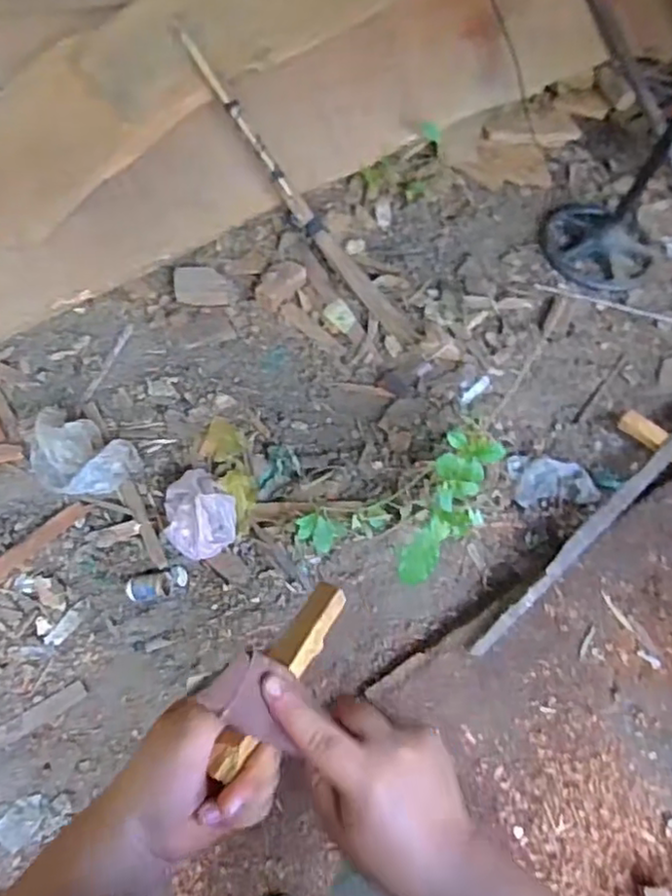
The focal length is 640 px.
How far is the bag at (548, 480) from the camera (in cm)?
171.9
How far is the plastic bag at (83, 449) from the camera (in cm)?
171.4
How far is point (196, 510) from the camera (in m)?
1.599
